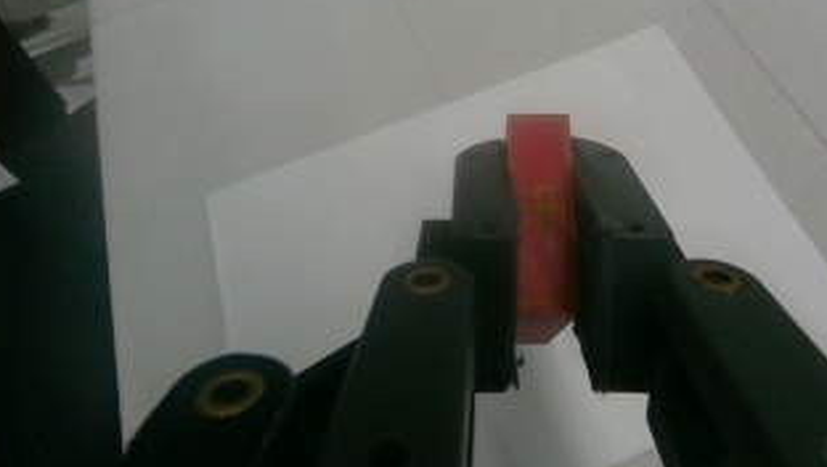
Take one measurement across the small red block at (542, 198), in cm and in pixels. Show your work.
Physical span ~ 4.0 cm
Endpoints: (537, 116), (551, 341)
Span in pixels = sqrt((551 - 537)**2 + (341 - 116)**2) = 225 px
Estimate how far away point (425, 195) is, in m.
0.164
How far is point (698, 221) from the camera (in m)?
0.152
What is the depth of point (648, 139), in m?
0.165
